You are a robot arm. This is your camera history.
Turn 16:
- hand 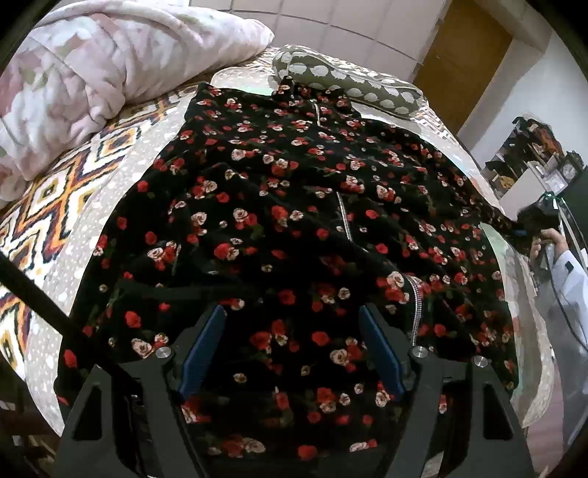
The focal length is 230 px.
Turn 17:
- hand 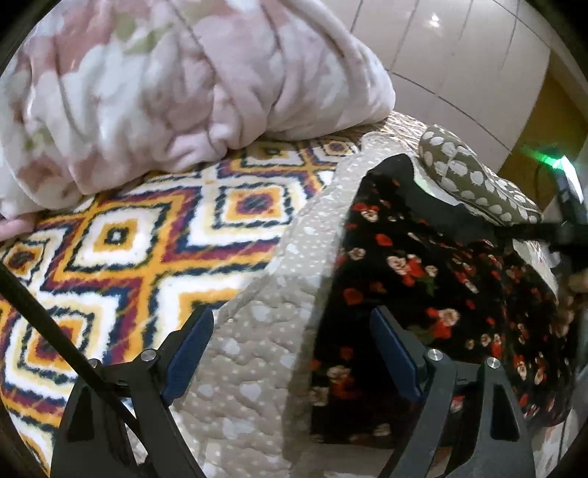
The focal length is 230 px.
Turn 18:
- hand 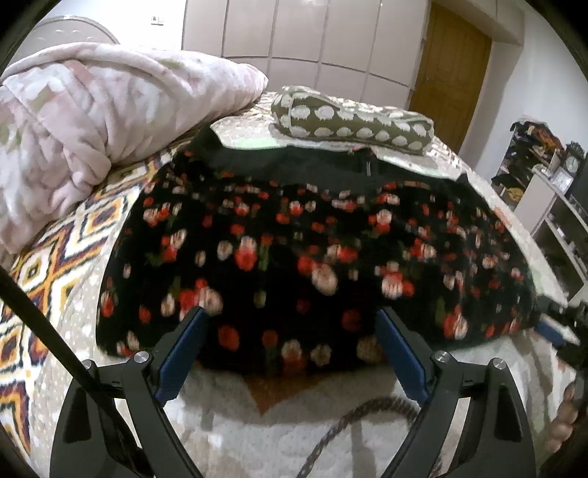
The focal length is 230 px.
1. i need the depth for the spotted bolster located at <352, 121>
Approx. 431 mm.
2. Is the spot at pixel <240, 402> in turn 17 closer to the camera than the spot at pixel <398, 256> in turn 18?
Yes.
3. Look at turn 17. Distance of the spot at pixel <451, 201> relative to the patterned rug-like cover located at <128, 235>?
Approx. 528 mm.
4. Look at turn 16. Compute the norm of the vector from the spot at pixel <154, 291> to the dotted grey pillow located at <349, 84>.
Approx. 576 mm.
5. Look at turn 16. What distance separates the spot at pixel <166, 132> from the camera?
Approx. 272 mm.
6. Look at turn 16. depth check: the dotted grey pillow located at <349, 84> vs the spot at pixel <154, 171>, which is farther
The dotted grey pillow located at <349, 84>.
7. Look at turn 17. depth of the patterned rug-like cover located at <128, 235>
Approx. 170 mm.
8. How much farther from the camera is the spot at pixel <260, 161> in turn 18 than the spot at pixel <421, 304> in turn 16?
118 mm.
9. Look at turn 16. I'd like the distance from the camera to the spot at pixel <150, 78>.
Approx. 280 mm.
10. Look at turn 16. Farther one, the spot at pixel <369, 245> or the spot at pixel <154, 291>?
The spot at pixel <369, 245>.
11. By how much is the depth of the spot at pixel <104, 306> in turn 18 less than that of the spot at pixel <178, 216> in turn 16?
68 mm.
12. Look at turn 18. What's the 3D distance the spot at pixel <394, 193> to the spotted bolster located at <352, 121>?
Approx. 292 mm.
